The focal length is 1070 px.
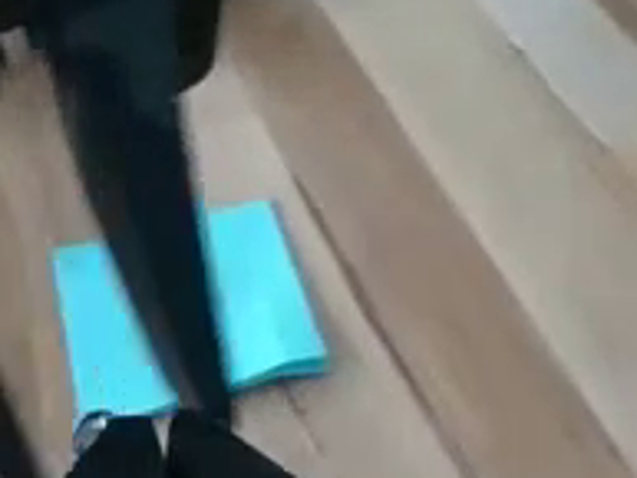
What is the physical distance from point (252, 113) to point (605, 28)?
0.129 metres

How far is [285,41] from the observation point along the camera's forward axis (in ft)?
1.424

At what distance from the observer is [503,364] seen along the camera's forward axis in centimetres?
32.2

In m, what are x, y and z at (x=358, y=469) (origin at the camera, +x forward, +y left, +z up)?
(0.303, -0.010, -0.064)

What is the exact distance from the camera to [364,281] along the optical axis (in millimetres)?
348

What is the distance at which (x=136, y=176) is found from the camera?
151 millimetres

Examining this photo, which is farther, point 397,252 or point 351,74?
point 351,74

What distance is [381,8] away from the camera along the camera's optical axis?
44.1 centimetres

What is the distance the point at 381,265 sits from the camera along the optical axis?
1.153ft

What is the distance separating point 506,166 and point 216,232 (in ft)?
0.320

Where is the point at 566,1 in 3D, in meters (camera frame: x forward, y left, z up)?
(0.430, -0.088, 0.088)

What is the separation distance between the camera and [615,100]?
391 mm

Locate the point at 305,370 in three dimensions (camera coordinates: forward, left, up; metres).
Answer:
(0.325, 0.005, -0.039)

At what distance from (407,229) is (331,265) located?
0.028 meters

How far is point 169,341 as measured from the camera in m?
0.154

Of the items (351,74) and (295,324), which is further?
(351,74)

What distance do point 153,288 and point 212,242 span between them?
8.28 inches

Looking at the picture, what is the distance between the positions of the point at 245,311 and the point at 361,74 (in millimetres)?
120

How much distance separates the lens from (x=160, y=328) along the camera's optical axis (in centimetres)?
15.5

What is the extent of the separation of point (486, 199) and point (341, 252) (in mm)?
50
